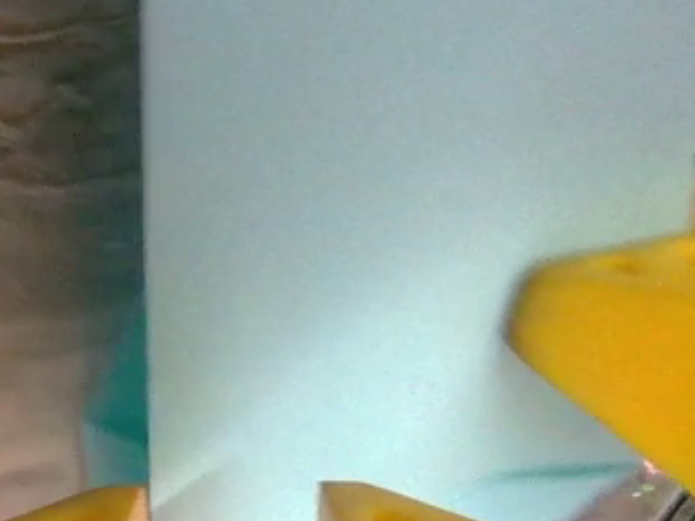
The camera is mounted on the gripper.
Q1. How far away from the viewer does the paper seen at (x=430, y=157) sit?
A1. 0.119 meters

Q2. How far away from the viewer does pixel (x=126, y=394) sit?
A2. 0.110 meters

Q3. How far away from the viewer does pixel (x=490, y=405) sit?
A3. 0.149 meters

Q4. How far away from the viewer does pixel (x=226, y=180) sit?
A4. 0.102 meters

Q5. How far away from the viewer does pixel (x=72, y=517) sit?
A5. 0.081 meters

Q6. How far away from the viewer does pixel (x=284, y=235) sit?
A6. 0.110 meters

